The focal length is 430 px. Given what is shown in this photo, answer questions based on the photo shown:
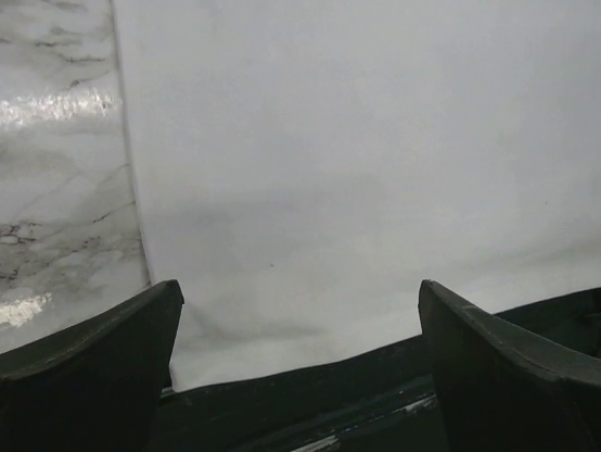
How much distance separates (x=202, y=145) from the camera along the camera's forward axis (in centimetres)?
24.3

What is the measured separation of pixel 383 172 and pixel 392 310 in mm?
97

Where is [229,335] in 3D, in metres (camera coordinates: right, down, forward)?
(-0.044, 0.067, 0.261)

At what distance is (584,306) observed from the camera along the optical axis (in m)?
0.375

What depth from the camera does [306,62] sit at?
0.258 meters

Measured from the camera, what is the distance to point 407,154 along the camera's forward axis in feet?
0.949

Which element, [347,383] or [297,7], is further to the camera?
[347,383]

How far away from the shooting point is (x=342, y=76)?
267mm

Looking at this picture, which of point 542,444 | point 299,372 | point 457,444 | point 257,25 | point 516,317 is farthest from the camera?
point 516,317

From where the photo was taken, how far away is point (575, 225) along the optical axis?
0.357 metres

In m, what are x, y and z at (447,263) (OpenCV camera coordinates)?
(0.110, 0.028, 0.313)

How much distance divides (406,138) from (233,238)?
5.28 inches

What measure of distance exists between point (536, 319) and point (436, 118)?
0.200 m

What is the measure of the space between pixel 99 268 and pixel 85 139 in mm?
68

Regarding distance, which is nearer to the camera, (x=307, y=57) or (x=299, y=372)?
(x=307, y=57)

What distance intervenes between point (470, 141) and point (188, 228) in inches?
8.18

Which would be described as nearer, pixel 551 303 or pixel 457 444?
pixel 457 444

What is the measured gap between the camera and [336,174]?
273mm

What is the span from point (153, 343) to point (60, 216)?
132 mm

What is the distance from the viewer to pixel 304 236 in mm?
270

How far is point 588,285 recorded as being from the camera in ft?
1.222

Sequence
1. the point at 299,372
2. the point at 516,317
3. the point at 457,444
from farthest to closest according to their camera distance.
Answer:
the point at 516,317 > the point at 299,372 > the point at 457,444

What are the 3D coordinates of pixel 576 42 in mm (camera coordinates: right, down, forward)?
(221, -146, 332)
